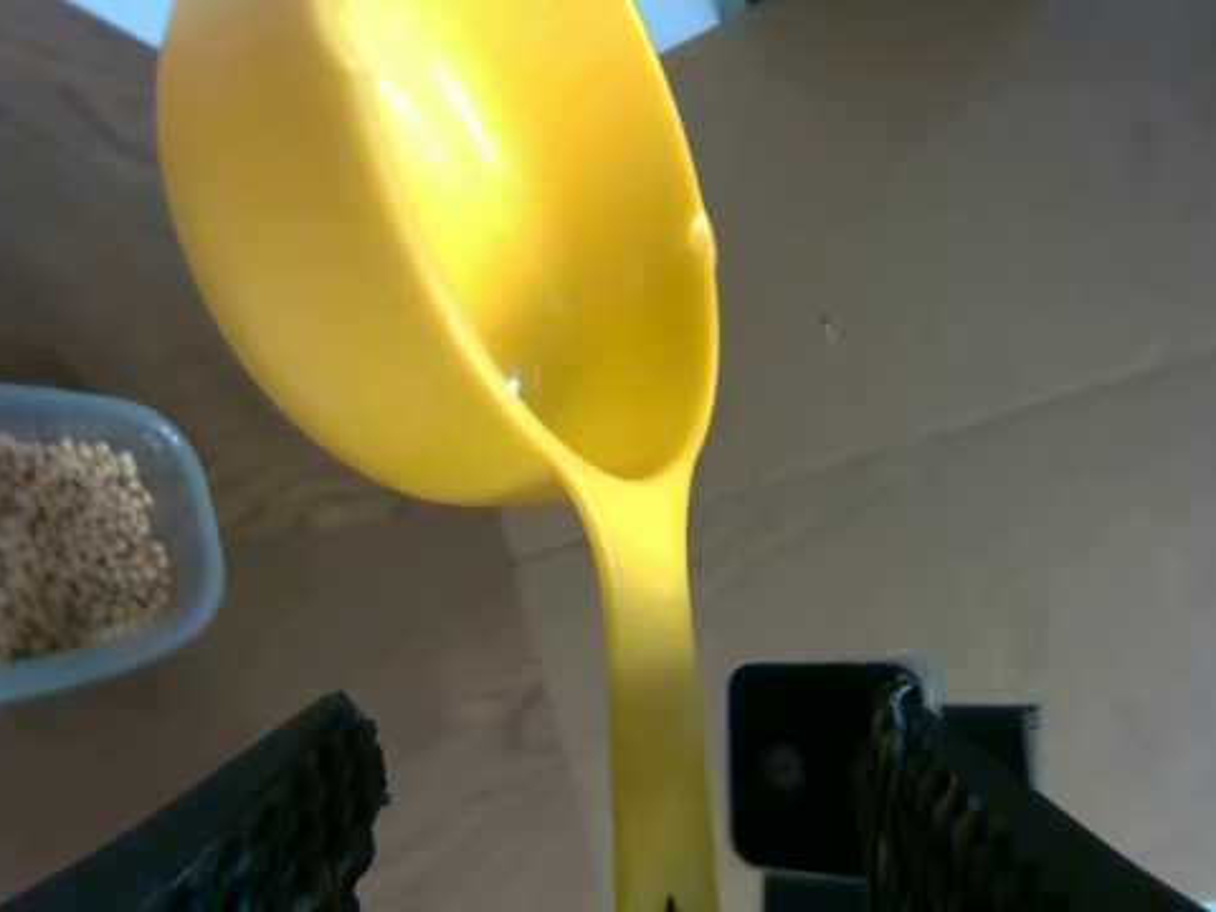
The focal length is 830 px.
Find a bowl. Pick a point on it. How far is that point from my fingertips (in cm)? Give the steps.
Where the fingertips would meet: pixel (622, 748), depth ≈ 9.5 cm
Bowl: pixel (34, 414), depth ≈ 33.9 cm
Ahead = object depth - fingertip depth = 33.9 - 9.5 = 24.4 cm
Right of the fingertips ≈ -24.7 cm
Down from the fingertips ≈ -5.2 cm
Straight-line distance = sqrt(ahead^2 + right^2 + down^2) = sqrt(24.4^2 + (-24.7)^2 + (-5.2)^2) = 35.1 cm
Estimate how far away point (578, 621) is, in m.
0.801
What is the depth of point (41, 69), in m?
0.474
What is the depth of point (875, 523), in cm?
69.5
